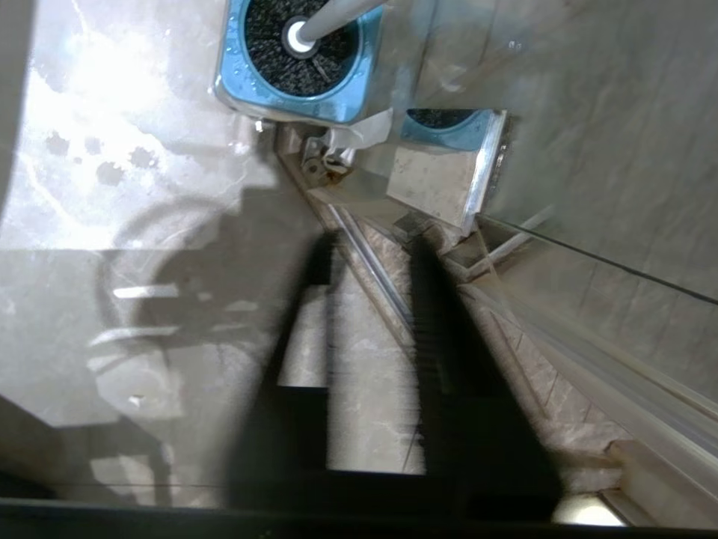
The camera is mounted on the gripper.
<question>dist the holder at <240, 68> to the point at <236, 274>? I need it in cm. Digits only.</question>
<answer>26.9</answer>
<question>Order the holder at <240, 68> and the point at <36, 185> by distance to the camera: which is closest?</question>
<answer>holder at <240, 68></answer>
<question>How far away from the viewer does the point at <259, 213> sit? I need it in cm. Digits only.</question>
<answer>52.3</answer>
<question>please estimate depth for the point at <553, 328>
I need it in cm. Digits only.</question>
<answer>18.7</answer>
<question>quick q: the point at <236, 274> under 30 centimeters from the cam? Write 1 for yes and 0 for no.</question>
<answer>0</answer>
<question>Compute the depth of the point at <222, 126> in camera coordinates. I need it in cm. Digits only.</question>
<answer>48.2</answer>
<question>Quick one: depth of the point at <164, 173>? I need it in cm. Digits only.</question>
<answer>47.9</answer>
